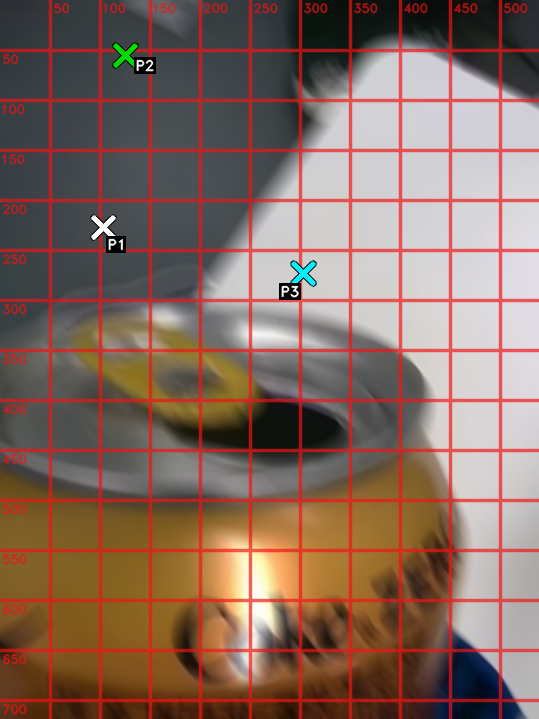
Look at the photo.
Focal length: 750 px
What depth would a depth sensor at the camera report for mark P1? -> Approx. 4.6ft
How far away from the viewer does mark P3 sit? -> Approx. 1.8ft
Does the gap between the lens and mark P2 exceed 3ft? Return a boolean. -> True
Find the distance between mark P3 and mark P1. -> Approx. 3.1ft
